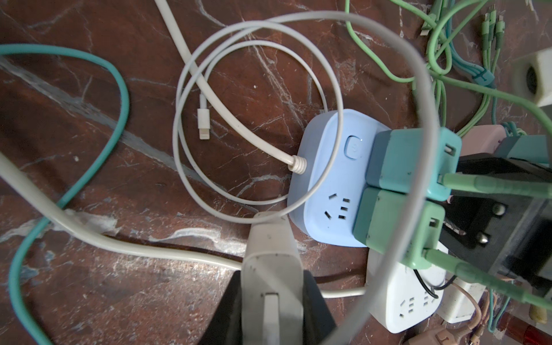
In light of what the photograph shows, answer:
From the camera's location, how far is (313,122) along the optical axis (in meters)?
0.149

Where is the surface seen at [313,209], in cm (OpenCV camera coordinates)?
(2.8, 2.5, 13.9)

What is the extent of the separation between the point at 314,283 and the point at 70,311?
0.496 ft

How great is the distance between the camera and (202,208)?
0.464 feet

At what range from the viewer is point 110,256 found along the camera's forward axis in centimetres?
12.3

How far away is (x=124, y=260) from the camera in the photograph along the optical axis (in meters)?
0.126

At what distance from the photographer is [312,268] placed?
18.7 centimetres

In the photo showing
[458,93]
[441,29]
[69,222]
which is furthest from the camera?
[458,93]

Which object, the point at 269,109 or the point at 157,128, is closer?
the point at 157,128

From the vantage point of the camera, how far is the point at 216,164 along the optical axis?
142 millimetres

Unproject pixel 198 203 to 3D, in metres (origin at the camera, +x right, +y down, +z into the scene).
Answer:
(-0.055, 0.021, 0.140)

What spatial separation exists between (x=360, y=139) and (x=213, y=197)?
0.118 m

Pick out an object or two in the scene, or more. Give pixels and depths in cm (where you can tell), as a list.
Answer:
- blue socket (338,183): 14.6 cm
- thin white cable (204,124)

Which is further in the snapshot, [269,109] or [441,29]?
[441,29]

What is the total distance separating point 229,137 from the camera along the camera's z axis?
0.470 ft

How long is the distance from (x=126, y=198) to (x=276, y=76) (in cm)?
13.1

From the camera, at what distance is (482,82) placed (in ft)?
0.807

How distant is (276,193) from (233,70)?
93 mm
